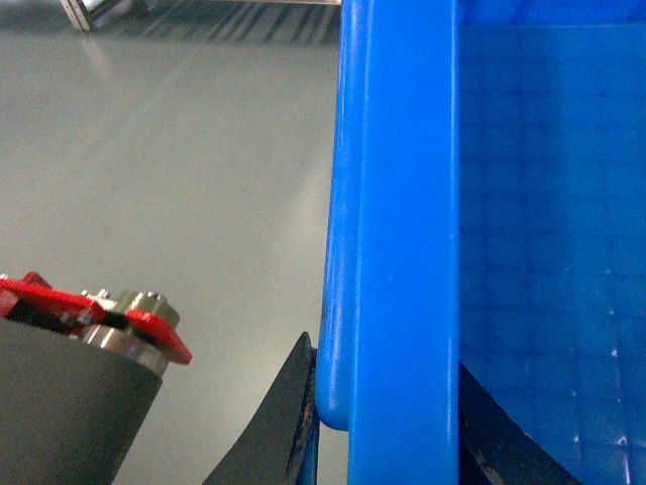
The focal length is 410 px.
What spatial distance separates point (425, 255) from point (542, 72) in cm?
22.8

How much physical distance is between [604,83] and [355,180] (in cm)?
23.8

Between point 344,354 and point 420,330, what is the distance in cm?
1.3

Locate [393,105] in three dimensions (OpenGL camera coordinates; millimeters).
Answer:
(10, 25, -69)

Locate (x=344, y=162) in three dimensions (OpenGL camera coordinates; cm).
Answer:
(0.2, 1.5, -7.0)

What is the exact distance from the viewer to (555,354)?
21.2 centimetres

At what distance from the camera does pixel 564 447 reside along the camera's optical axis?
0.202m

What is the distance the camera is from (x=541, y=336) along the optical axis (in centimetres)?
21.3

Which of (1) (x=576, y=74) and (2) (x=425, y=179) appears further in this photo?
(1) (x=576, y=74)

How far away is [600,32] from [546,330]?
7.04 inches

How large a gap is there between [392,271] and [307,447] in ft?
0.106

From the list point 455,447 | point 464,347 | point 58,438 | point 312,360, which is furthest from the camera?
point 58,438

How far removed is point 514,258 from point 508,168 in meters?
0.052

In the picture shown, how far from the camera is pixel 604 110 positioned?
0.749ft

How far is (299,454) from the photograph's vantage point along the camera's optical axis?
0.064 meters

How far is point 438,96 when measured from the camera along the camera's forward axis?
6.8 centimetres

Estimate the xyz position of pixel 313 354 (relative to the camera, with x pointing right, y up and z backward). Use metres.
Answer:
(-0.004, -0.022, -0.088)

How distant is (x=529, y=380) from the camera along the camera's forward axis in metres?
0.211

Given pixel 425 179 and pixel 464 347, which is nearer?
pixel 425 179

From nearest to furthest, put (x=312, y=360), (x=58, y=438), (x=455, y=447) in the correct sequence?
1. (x=455, y=447)
2. (x=312, y=360)
3. (x=58, y=438)

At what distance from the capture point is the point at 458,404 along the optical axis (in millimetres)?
64

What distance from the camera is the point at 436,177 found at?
0.217 feet

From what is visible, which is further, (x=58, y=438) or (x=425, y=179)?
(x=58, y=438)
